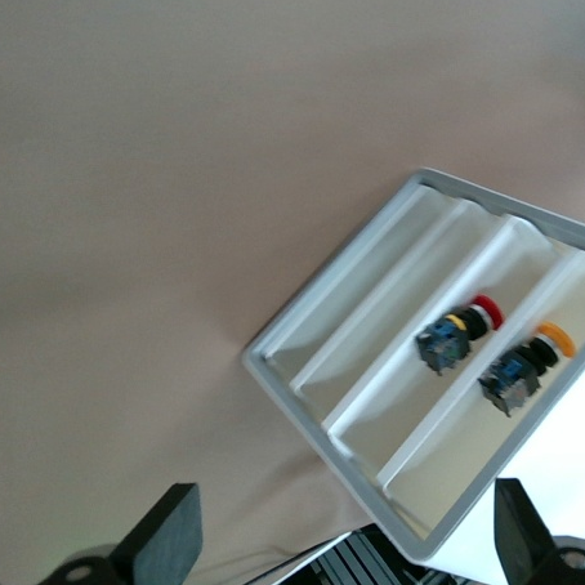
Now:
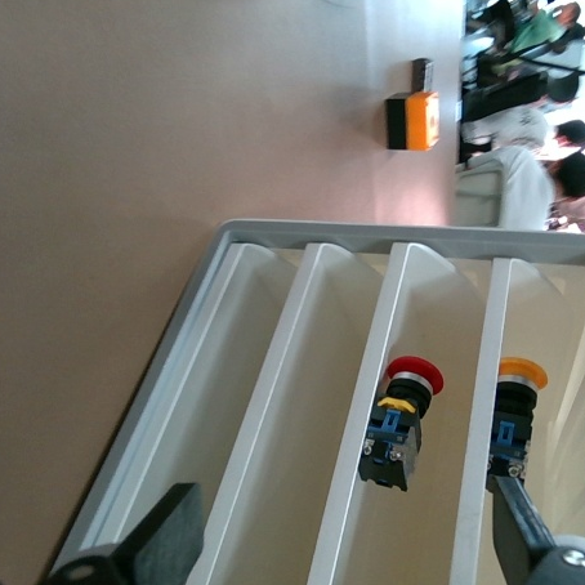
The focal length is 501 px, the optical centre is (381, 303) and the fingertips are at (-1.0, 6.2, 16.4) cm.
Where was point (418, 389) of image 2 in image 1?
[478, 319]
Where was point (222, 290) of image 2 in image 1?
[398, 215]
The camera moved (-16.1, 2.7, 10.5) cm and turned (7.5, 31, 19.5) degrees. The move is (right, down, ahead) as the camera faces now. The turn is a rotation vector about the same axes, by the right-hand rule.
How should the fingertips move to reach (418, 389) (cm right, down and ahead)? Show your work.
In image 1: (478, 319)
Lens distortion: small
Corrected for the turn = (478, 319) rotated by (-7.5, -31, -19.5) degrees = (215, 401)
Disparity in x = 215 - 418 = -203 px
Pixels from centre = 215 - 381 = -166 px
Depth = (focal length * move right - pixels from centre * move ahead) / disparity = (501 * (-16.1) - (-166) * 10.5) / (-203) = (-8066.1 - (-1743)) / (-203) = -6323.1 / (-203) = 31.1 cm
Right of the camera = (x - centre x) * depth / focal length = (418 - 381) * 31.1 / 501 = 2.3 cm
Down from the camera = (y - centre y) * depth / focal length = (389 - 303) * 31.1 / 501 = 5.3 cm
Offset = (right, down, depth) - fingertips = (2.3, 5.3, 31.1) - (-1.0, 6.2, 16.4) = (3.3, -0.9, 14.7) cm
If I closed now, would that point be between the fingertips? no
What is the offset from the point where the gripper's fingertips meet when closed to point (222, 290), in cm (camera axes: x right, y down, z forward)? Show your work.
In image 1: (398, 215)
Lens distortion: small
Corrected for the turn = (398, 215) rotated by (-7.5, -31, -19.5) degrees = (85, 324)
Disparity in x = 85 - 222 = -137 px
Pixels from centre = 85 - 381 = -296 px
Depth = (focal length * move right - pixels from centre * move ahead) / disparity = (501 * (-16.1) - (-296) * 10.5) / (-137) = (-8066.1 - (-3108)) / (-137) = -4958.1 / (-137) = 36.2 cm
Right of the camera = (x - centre x) * depth / focal length = (222 - 381) * 36.2 / 501 = -11.5 cm
Down from the camera = (y - centre y) * depth / focal length = (290 - 303) * 36.2 / 501 = -0.9 cm
Offset = (right, down, depth) - fingertips = (-11.5, -0.9, 36.2) - (-1.0, 6.2, 16.4) = (-10.5, -7.1, 19.8) cm
If I closed now, would that point be between the fingertips? no
